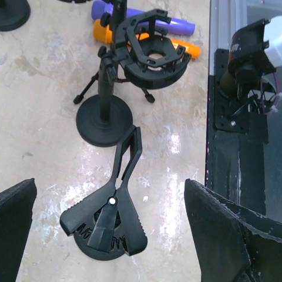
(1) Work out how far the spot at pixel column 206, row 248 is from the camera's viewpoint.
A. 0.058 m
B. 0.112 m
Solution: B
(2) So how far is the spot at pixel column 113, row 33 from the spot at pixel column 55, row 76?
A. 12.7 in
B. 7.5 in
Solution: B
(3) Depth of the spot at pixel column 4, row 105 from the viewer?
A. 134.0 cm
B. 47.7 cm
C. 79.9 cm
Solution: B
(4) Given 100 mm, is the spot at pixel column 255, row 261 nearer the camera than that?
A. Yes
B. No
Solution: A
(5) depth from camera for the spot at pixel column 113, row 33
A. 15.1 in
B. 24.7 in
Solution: A
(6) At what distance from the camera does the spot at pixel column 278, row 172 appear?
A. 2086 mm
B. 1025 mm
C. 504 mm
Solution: C
